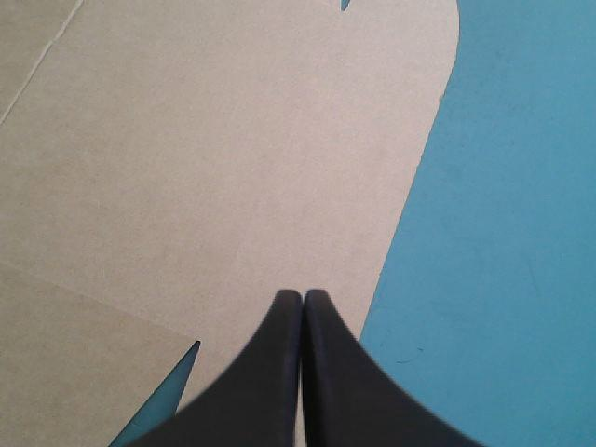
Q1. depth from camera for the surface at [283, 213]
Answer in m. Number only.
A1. 0.330

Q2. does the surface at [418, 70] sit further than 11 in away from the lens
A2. Yes

